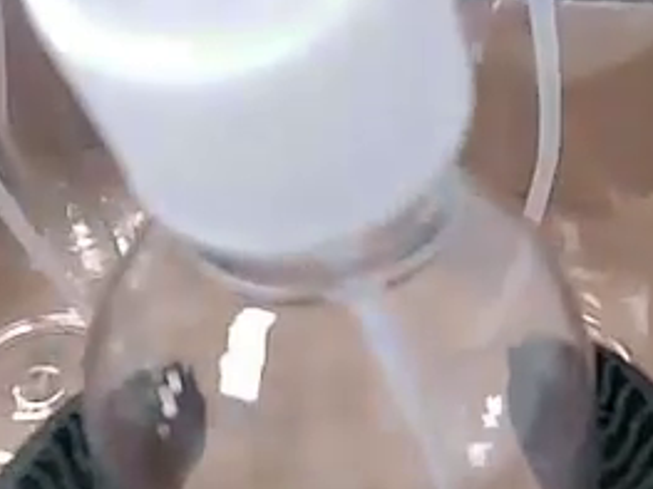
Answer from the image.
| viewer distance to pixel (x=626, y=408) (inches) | 4 |
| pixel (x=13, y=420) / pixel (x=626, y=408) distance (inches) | 5 |
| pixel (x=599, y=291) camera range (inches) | 8 |
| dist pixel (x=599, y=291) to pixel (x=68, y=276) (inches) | 4 |
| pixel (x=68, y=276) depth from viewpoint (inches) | 8 |
